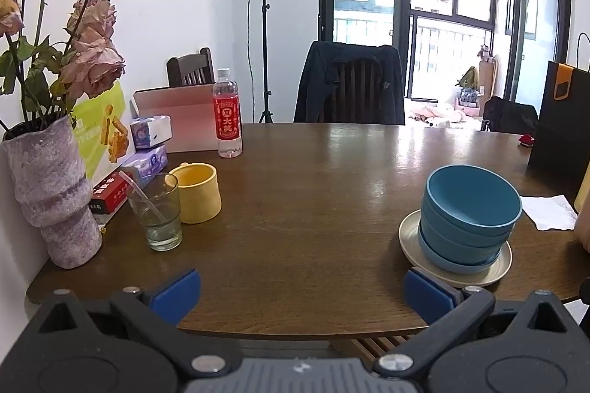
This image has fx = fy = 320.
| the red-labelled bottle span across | 64mm |
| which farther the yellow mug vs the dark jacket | The dark jacket |
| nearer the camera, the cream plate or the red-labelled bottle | The cream plate |
